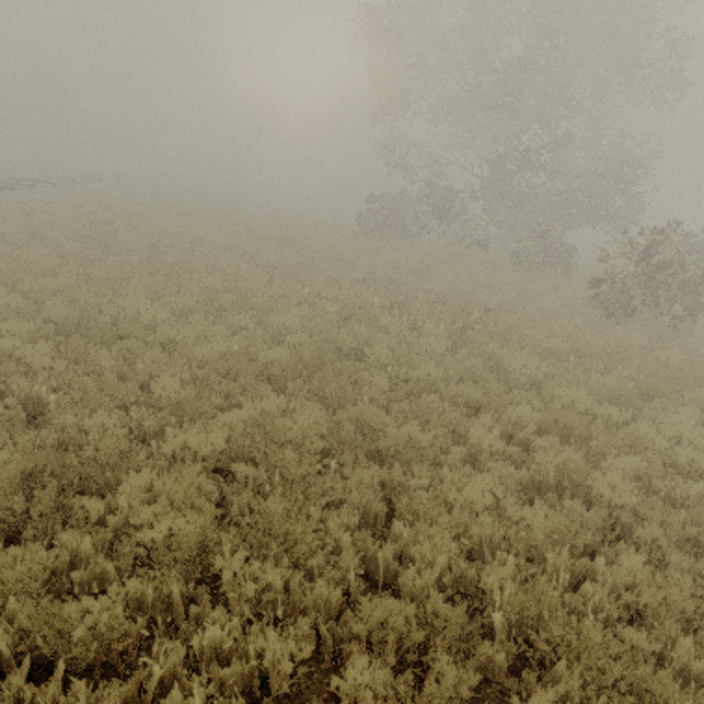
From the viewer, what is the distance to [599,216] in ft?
92.9

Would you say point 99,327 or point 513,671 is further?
point 99,327

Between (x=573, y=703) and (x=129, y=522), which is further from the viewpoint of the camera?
(x=129, y=522)

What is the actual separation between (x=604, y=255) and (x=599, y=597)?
16.1m

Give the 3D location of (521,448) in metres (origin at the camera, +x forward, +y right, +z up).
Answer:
(7.90, 2.19, -1.25)

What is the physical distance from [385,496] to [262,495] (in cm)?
150

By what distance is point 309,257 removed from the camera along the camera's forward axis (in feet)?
70.2

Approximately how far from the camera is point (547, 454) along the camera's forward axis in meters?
8.41

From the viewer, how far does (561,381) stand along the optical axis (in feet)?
34.1

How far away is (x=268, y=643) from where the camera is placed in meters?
4.14

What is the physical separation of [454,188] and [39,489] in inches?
979

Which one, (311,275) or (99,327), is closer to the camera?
(99,327)

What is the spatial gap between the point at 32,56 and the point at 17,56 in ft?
7.16

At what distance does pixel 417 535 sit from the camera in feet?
19.2

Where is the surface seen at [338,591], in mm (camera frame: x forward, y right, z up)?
(4819, -114, -1910)

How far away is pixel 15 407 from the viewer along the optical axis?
7451mm

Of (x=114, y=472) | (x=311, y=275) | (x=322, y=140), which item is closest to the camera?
(x=114, y=472)

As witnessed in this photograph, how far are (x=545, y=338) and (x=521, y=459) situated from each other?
253 inches

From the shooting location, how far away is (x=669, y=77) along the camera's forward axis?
29.9 meters

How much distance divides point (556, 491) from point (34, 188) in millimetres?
31866

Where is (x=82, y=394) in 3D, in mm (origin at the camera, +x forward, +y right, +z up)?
(7354, -3390, -526)

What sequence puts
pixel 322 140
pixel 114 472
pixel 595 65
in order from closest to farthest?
pixel 114 472 → pixel 595 65 → pixel 322 140

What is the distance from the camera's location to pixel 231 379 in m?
8.96
